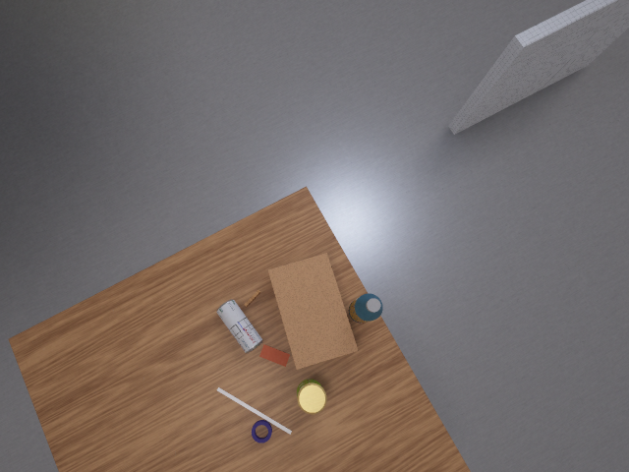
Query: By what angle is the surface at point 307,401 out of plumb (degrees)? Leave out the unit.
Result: 90
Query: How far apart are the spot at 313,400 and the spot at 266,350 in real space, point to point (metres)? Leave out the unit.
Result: 0.19
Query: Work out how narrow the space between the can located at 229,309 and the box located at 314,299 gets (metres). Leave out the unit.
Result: 0.06
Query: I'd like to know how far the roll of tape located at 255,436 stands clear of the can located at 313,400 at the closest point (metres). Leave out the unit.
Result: 0.09
